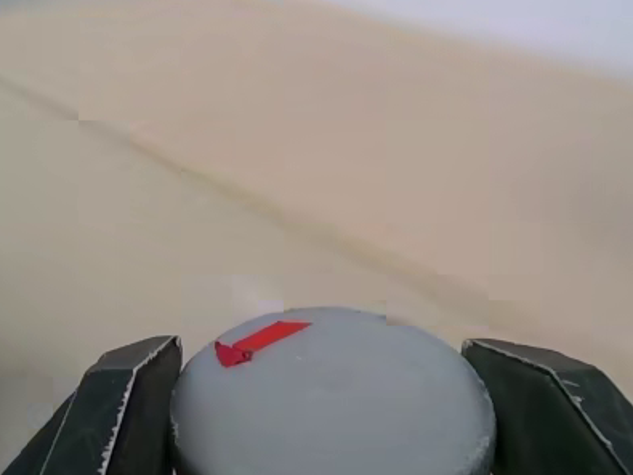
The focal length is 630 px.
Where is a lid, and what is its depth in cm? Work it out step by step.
Position in the image: (330, 430)
Edges: (173, 438), (494, 438)
Span in pixels = 494 - 173 = 321 px
Real span ≈ 4.2 cm
Distance = focal length * real span / span in pixels = 630 * 4.2 / 321 = 8.2 cm
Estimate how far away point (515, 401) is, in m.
0.084
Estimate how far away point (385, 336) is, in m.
0.102
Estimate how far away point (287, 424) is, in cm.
8.4
